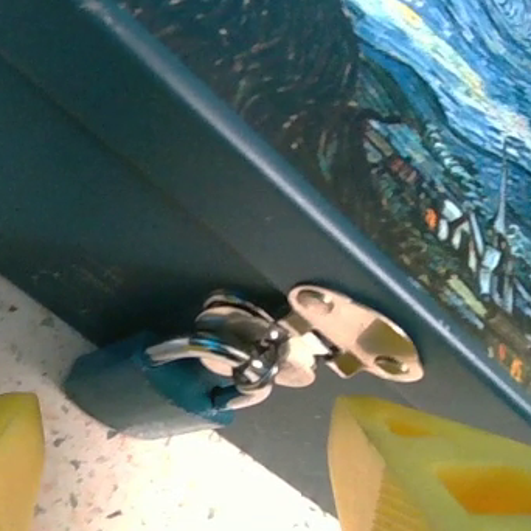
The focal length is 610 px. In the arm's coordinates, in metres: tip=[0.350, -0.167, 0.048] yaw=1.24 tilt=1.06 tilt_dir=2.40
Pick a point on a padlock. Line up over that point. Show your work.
Padlock: at (148, 388)
Going straight down, the gripper lands at: (126, 435)
Gap right in the picture ≈ -0.001 m
Gap up in the picture ≈ 0.007 m
Picture right, in the arm's axes = (cos(yaw), sin(yaw)) = (cos(1.24), sin(1.24)) = (0.325, 0.946)
Picture up, in the arm's axes = (-sin(yaw), cos(yaw)) = (-0.946, 0.325)
Move = gap right · picture right + gap up · picture up = -0.001 · (0.325, 0.946) + 0.007 · (-0.946, 0.325) = (-0.007, 0.001) m
Target = tip + move = (0.350, -0.167) + (-0.007, 0.001) = (0.343, -0.166) m
Distance to move = √((-0.007)² + 0.001²) = 0.007 m
Lined up before moving (within 0.02 m)? 0.007 < 0.02, so yes
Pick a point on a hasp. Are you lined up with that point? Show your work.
Hasp: at (359, 339)
Going straight down, the gripper lands at: (126, 435)
Gap right in the picture ≈ 0.008 m
Gap up in the picture ≈ 0.009 m
Picture right, in the arm's axes = (cos(yaw), sin(yaw)) = (cos(1.24), sin(1.24)) = (0.325, 0.946)
Picture up, in the arm's axes = (-sin(yaw), cos(yaw)) = (-0.946, 0.325)
Move = gap right · picture right + gap up · picture up = 0.008 · (0.325, 0.946) + 0.009 · (-0.946, 0.325) = (-0.006, 0.010) m
Target = tip + move = (0.350, -0.167) + (-0.006, 0.010) = (0.344, -0.157) m
Distance to move = √((-0.006)² + 0.010²) = 0.012 m
Lined up (within 0.02 m)? 0.012 < 0.02, so yes
